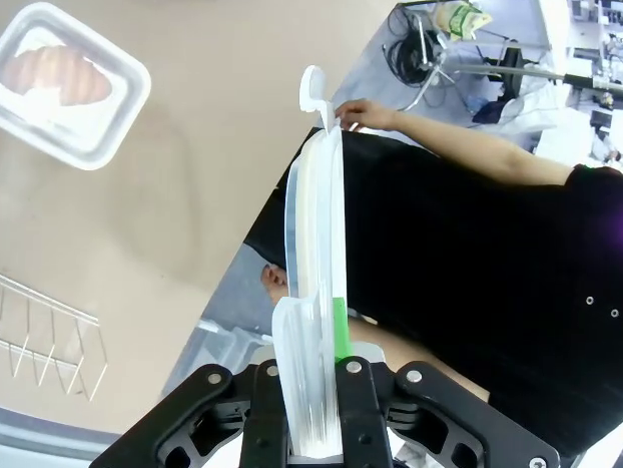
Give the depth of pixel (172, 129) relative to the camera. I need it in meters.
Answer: 0.449 meters
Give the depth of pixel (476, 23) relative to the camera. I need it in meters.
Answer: 1.891 meters
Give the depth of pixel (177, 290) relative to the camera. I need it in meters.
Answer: 0.523 meters
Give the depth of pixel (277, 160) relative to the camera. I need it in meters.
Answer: 0.576 meters
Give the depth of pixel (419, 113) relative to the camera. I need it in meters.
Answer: 2.230 meters
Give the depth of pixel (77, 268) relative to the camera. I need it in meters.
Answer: 0.410 meters
